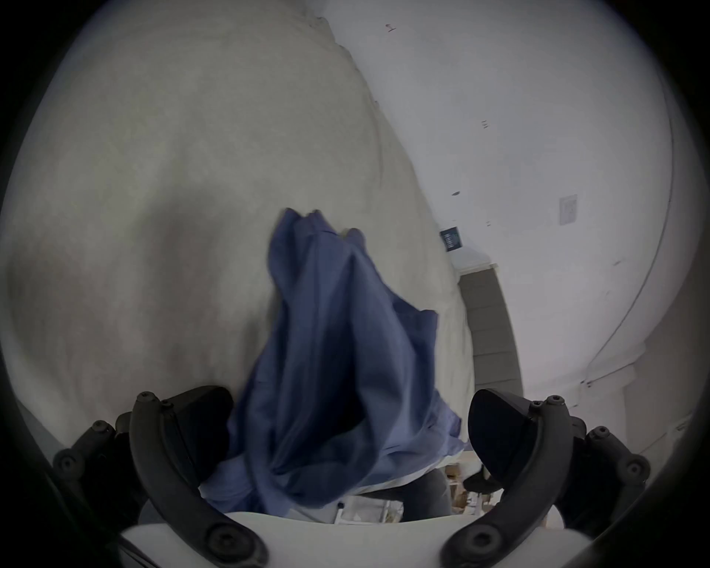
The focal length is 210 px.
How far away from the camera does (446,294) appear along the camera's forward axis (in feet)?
2.24

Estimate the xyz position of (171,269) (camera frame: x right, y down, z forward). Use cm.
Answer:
(-7.4, -0.6, 6.3)

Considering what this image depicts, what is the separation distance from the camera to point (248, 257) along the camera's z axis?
9.9cm

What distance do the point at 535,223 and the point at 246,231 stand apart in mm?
1589

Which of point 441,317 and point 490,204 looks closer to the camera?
point 441,317

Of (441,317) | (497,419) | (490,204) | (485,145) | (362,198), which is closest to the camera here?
(497,419)

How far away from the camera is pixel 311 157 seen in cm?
15.9

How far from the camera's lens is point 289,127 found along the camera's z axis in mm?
138

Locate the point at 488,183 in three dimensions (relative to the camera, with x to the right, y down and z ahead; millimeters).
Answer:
(750, -575, 945)

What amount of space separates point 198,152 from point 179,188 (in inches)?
1.01

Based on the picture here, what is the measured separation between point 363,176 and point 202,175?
0.699 ft

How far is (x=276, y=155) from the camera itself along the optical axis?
123 millimetres

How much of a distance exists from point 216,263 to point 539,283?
2069 millimetres

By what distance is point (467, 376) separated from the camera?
833mm

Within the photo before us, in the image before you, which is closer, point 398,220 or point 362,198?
point 362,198

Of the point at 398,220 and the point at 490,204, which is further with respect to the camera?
the point at 490,204

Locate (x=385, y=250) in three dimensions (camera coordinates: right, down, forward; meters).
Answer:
(0.038, -0.043, 0.262)

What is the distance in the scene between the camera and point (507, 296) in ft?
5.04

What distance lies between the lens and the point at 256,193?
107mm

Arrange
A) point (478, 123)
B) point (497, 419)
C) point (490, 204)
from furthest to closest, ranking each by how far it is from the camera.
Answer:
point (490, 204) > point (478, 123) > point (497, 419)

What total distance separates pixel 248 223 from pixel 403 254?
0.863 ft

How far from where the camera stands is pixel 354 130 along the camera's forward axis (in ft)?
0.87

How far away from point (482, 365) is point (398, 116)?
1.30 metres
